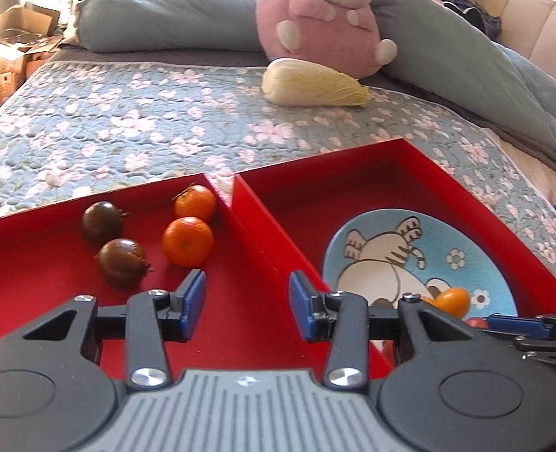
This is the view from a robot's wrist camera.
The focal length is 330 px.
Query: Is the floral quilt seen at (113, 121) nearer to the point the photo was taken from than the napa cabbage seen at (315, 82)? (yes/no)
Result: yes
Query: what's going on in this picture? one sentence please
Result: a robot gripper or grippers with black fingers are over red trays on a floral bedspread, with toy-like fruits and vegetables around, a light blue plate in one tray and a pink plush toy in the back.
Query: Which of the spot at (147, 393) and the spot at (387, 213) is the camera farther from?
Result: the spot at (387, 213)
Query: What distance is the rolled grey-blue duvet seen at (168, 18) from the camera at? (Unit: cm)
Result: approx. 61.5 centimetres
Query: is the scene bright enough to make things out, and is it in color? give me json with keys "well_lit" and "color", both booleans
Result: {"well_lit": true, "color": true}
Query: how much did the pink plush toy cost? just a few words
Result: can't tell from the photo
